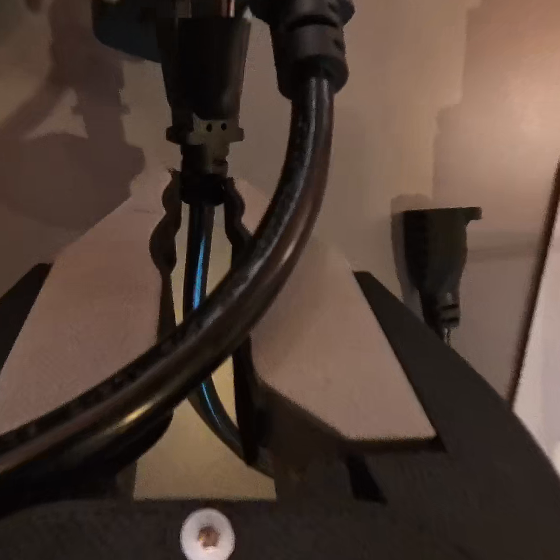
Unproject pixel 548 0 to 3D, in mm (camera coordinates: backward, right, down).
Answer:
(-299, 164, -178)

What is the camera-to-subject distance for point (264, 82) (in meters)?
0.212

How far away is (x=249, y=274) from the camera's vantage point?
0.077 m

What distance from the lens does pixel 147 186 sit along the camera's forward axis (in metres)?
0.117

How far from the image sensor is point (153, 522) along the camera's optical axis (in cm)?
5.3

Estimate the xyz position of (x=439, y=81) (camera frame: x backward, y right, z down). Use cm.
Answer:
(-26.4, 8.7, -11.4)

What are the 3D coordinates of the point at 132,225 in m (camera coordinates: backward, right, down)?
(-0.103, -0.036, -0.013)

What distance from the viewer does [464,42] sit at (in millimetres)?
270

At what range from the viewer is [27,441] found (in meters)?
0.060

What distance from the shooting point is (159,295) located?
8.7 cm

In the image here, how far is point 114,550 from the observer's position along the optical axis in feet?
0.165

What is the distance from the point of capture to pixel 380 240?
25.6 cm
